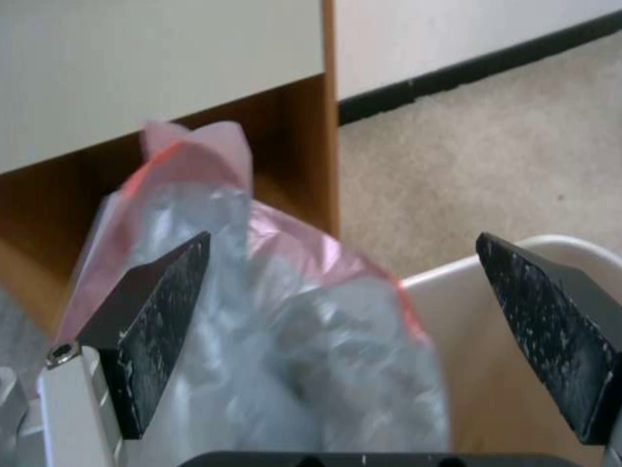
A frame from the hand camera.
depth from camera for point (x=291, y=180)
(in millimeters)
I'd say 582 millimeters.

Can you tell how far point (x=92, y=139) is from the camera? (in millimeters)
Close to 302 millimeters.

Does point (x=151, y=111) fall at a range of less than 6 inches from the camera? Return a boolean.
False

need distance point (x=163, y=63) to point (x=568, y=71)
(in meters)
Straight line: 1.079 meters.

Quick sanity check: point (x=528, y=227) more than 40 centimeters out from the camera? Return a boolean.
True

